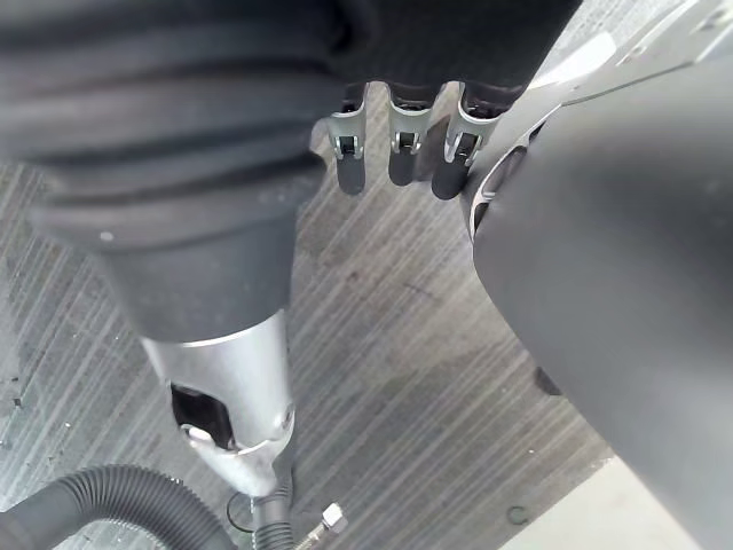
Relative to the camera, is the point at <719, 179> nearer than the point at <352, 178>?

Yes.

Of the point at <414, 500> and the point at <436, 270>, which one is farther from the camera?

Farther: the point at <414, 500>

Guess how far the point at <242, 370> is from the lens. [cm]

Around 5.7 cm.

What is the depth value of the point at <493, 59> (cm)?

Maybe 7.4 cm.

